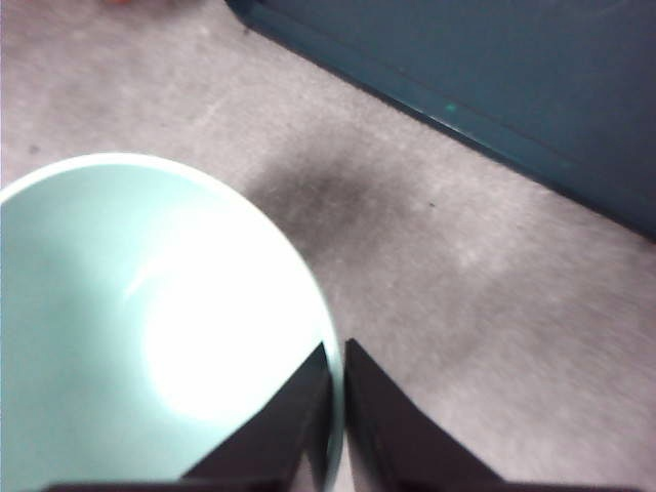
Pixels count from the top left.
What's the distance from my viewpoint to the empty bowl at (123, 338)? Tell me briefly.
The depth of the empty bowl at (123, 338) is 16.6 cm.

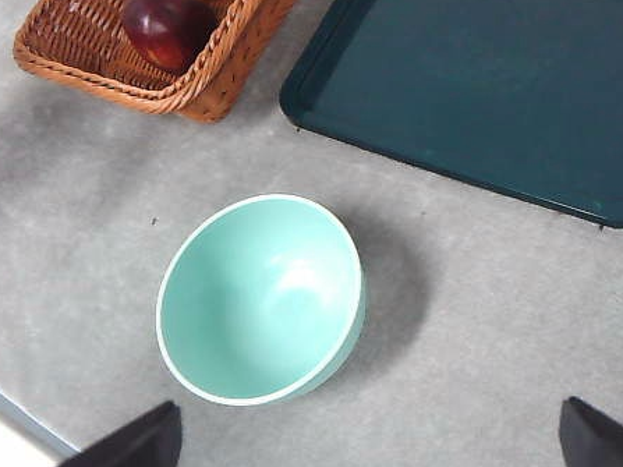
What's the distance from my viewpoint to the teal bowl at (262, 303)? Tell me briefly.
The depth of the teal bowl at (262, 303) is 39.0 cm.

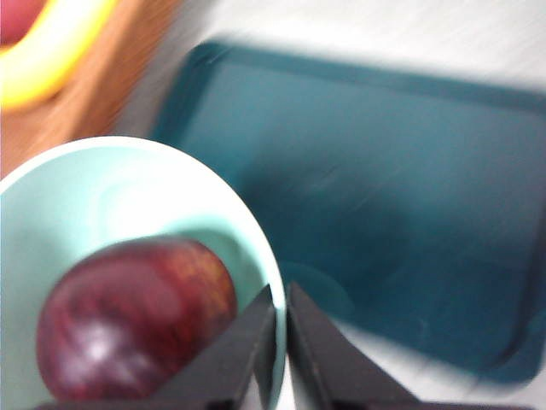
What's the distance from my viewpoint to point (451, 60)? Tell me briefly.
The depth of point (451, 60) is 24.3 cm.

